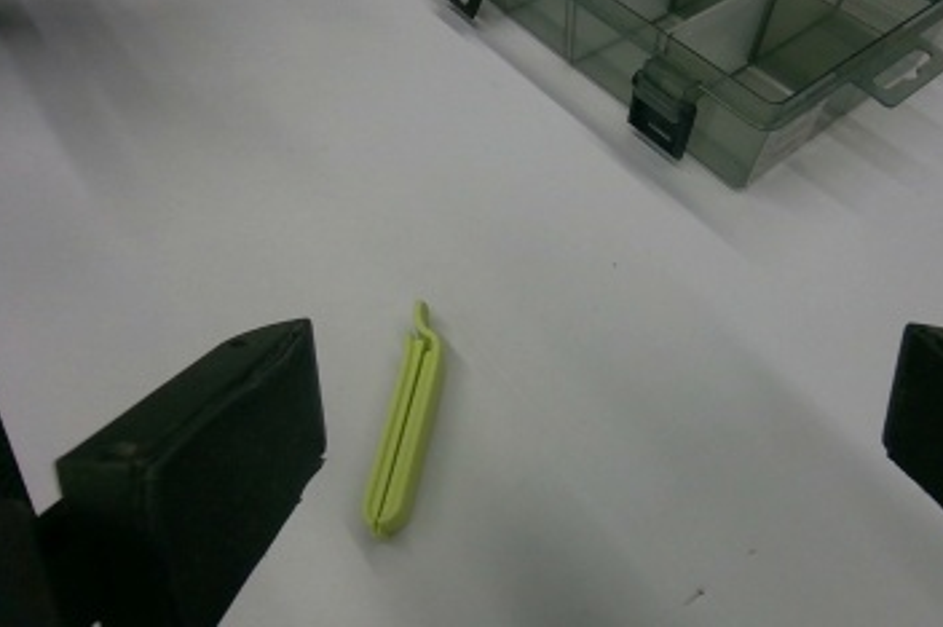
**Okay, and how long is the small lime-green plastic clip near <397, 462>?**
5.9 cm

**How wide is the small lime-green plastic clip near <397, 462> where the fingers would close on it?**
1.2 cm

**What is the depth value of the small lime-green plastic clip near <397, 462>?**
15.6 cm

